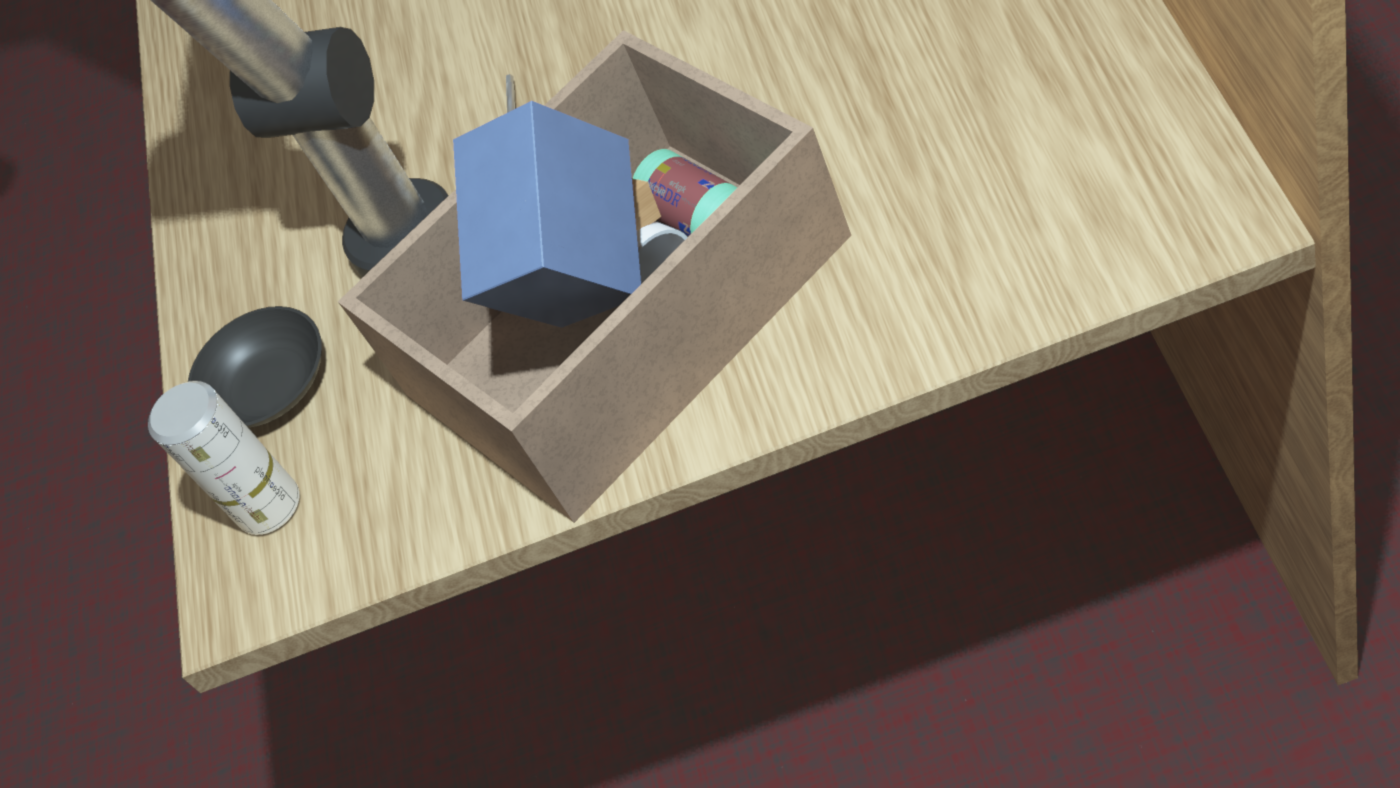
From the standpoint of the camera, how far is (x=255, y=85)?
129.2 cm

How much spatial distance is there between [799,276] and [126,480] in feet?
4.400

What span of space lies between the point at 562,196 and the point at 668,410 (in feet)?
0.582

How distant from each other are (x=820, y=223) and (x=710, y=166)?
145mm

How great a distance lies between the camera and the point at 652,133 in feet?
4.754

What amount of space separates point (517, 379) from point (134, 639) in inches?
41.84

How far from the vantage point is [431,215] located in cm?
133.5

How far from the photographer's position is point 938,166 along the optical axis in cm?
138.0

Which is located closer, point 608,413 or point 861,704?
point 608,413

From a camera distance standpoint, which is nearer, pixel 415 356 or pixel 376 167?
pixel 415 356

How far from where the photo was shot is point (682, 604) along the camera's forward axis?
2.032m

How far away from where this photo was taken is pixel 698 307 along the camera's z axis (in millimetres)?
1277

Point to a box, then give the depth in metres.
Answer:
(545, 216), 1.214 metres

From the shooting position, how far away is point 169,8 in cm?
119.3

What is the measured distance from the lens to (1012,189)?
1.346 m

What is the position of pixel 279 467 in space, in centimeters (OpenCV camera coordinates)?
(-31.0, 5.4, 135.4)

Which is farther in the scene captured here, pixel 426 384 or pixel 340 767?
pixel 340 767

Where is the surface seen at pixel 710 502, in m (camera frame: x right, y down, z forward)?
(0.012, 0.124, 2.099)
